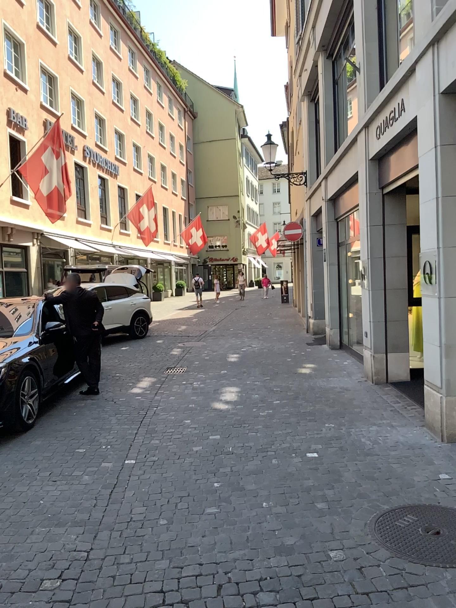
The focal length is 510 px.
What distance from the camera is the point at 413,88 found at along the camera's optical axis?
196 inches

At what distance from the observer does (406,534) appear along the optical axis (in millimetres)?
3023

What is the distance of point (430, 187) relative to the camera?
15.1ft

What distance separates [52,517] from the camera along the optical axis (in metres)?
3.49

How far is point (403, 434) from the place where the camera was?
4.78 metres

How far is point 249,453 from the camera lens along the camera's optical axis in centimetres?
454

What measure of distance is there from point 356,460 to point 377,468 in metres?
0.22

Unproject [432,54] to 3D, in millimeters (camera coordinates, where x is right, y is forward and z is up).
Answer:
(1823, 4555, 2220)

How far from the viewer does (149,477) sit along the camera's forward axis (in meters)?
4.15

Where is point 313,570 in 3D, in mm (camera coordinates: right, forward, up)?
(454, 2729, -1439)

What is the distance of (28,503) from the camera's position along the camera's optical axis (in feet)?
12.2

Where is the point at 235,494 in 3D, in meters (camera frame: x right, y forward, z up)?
(0.05, 3.72, -1.41)

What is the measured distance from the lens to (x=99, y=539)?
10.5ft

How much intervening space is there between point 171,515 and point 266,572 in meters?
0.93
